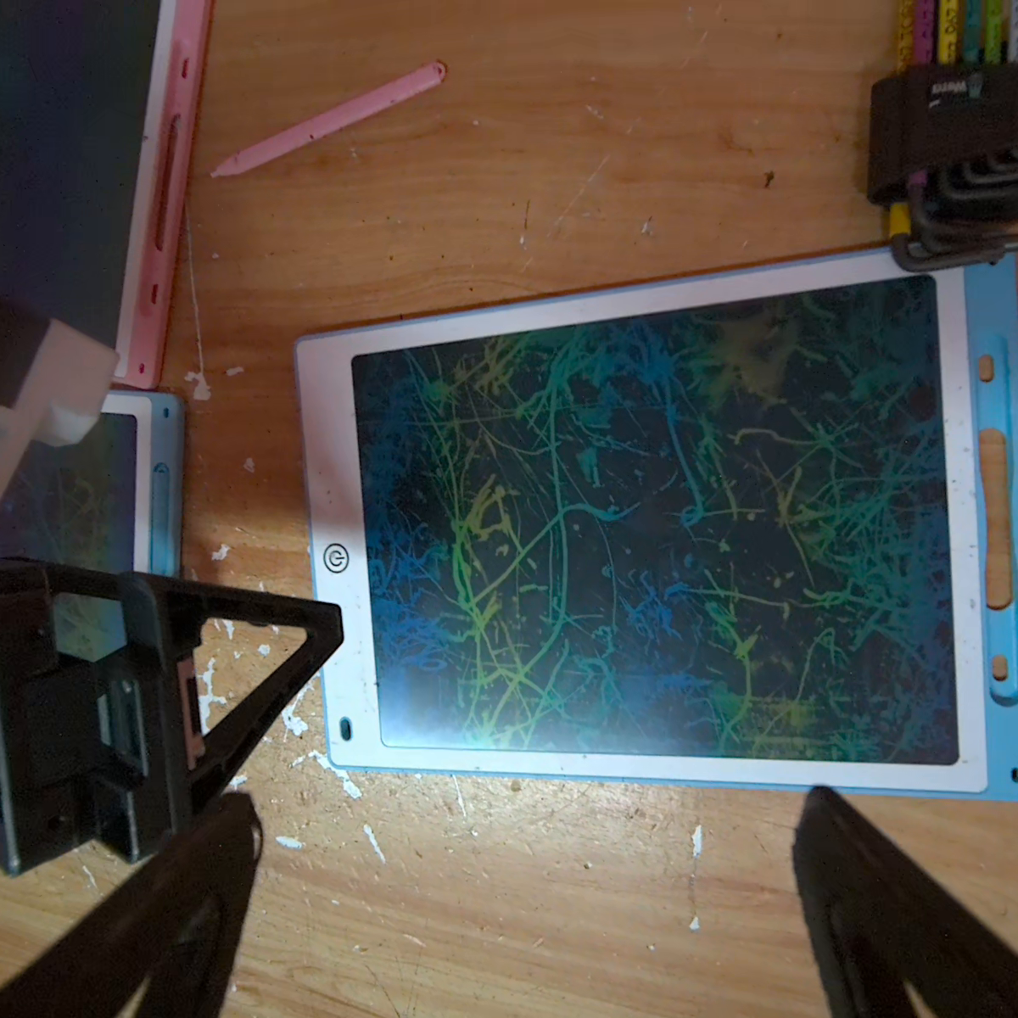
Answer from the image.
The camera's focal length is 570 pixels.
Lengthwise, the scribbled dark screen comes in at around 0.23 metres.
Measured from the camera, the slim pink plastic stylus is 0.26 metres away.
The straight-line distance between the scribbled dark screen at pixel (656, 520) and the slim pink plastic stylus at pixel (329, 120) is 0.22 metres.
